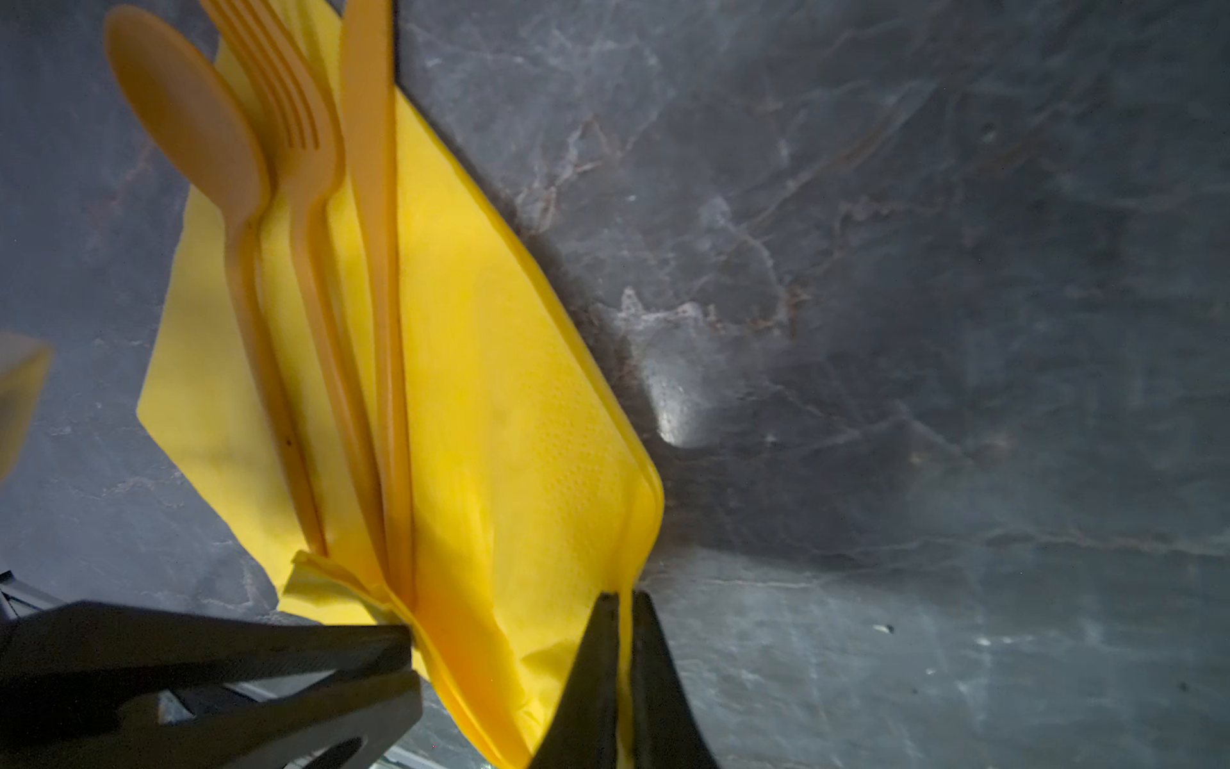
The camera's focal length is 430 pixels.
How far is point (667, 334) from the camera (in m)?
0.096
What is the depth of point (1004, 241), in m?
0.070
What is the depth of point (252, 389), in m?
0.153
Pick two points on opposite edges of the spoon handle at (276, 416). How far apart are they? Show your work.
Physical span ~ 10.3 cm
Edges: (235, 227), (303, 535)
Span in the image = sqrt((303 - 235)**2 + (535 - 227)**2) = 315 px
